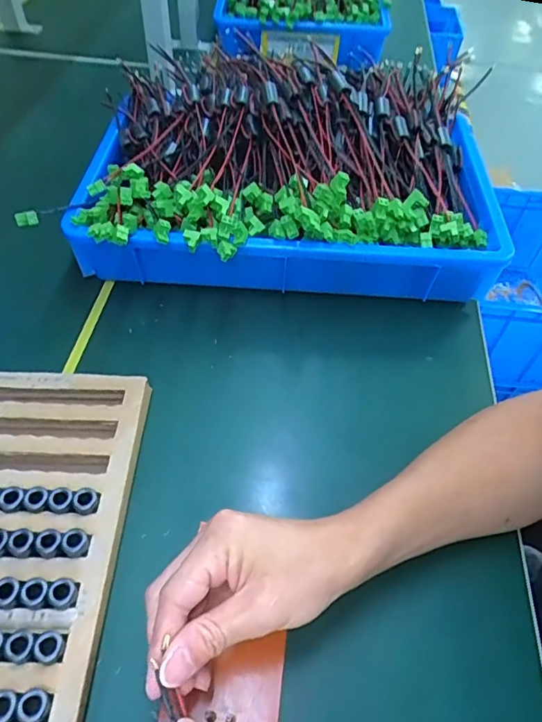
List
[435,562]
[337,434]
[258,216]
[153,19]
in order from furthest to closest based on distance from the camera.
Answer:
[153,19] → [258,216] → [337,434] → [435,562]

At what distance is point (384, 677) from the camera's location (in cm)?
32.8

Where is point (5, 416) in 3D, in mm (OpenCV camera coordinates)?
(-217, 45, 424)

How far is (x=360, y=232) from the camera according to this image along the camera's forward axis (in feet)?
1.581

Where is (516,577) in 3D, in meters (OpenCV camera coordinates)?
(0.174, 0.153, 0.366)

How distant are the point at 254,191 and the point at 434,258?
178 mm

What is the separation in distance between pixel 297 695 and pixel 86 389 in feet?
0.924

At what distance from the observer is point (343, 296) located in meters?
0.538

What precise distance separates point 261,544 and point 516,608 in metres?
0.192

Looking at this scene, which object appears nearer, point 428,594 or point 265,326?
point 428,594

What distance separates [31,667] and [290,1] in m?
0.837

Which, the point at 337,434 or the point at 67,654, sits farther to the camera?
the point at 337,434

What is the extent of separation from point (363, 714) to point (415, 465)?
0.159m

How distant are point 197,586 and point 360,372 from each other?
0.267 m

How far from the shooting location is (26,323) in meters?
0.522

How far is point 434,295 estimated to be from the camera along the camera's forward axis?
52.8 cm

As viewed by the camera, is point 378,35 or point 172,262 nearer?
point 172,262

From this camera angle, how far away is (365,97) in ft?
1.802

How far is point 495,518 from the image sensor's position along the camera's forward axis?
0.360 m

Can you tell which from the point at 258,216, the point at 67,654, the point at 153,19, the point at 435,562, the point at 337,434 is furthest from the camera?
the point at 153,19

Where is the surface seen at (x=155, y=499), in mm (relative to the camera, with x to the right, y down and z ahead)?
(-91, 109, 408)

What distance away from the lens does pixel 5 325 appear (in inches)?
20.62

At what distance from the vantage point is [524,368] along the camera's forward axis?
3.451 ft
